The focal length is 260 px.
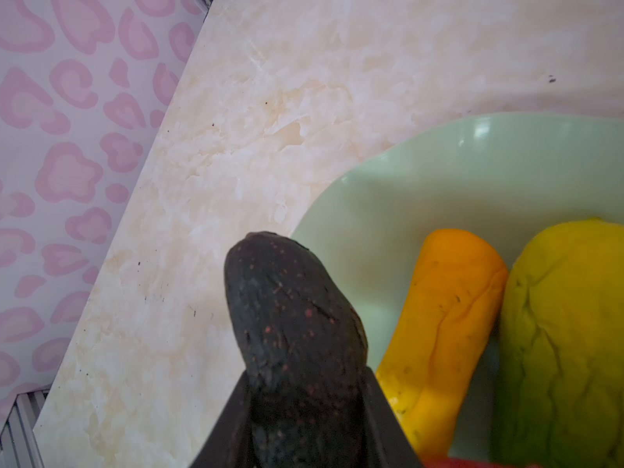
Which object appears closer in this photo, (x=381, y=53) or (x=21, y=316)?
(x=381, y=53)

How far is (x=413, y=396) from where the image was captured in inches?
5.07

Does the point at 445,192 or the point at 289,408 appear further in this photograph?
the point at 445,192

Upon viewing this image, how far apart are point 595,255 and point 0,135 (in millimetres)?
591

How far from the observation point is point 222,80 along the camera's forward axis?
1.166 ft

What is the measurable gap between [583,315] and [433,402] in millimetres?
68

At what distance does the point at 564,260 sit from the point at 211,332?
10.44 inches

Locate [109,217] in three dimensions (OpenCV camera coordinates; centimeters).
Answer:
(-36.7, -2.8, 46.3)

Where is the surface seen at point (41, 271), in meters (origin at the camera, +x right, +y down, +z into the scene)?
(-0.436, 0.056, 0.407)

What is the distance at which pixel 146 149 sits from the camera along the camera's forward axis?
48.2 cm

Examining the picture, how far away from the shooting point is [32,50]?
0.339 metres

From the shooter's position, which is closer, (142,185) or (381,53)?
(381,53)

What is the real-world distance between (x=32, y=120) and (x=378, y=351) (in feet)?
1.718

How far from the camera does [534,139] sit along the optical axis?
11.9 centimetres

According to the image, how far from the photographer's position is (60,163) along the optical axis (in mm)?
391

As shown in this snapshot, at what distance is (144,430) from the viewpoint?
271 millimetres

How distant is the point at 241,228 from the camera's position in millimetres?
273
